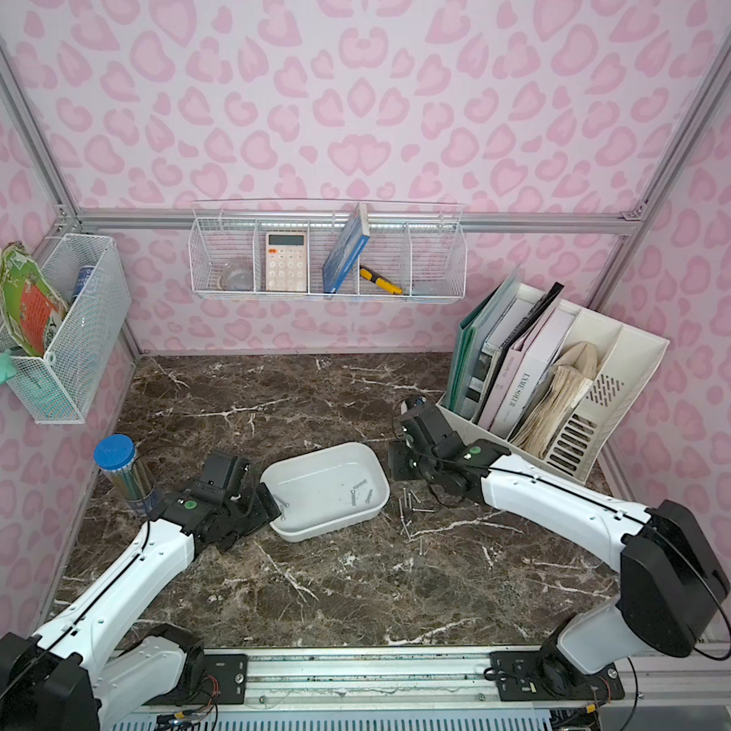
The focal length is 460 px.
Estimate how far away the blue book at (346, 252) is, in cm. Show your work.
Actual size ≈ 19.2 cm
Edge pixels: (324, 293), (369, 211)
Apparent size = sqrt((369 - 324)^2 + (293 - 211)^2) = 94 px
Depth = focal length * actual size / apparent size = 460 * 19.2 / 94 = 94.0 cm
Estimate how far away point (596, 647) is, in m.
0.580
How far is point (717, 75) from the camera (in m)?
0.764
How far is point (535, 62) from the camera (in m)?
0.777
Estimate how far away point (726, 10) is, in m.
0.721
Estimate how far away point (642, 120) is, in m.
0.842
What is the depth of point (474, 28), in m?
0.747
